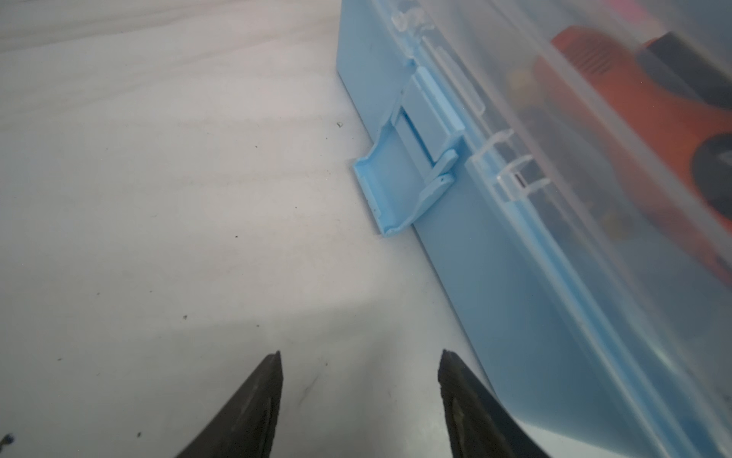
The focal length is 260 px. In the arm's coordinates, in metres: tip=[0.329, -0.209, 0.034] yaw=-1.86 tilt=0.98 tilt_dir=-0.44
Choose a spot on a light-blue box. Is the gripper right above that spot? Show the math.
Light-blue box: at (495, 302)
Going straight down, the gripper lands at: (348, 371)
Offset right in the image ≈ 0.057 m
Offset up in the image ≈ 0.023 m
Image right, in the arm's axes = (cos(yaw), sin(yaw)) = (cos(-1.86), sin(-1.86)) = (-0.285, -0.958)
Image up, in the arm's axes = (-sin(yaw), cos(yaw)) = (0.958, -0.285)
Move = offset right · image right + offset up · image up = 0.057 · (-0.285, -0.958) + 0.023 · (0.958, -0.285) = (0.006, -0.061) m
New position = tip + move = (0.329, -0.209) + (0.006, -0.061) = (0.335, -0.270) m
Distance to move = √(0.006² + (-0.061)²) = 0.061 m
Lined up (within 0.02 m)? 0.061 ≥ 0.02, so no
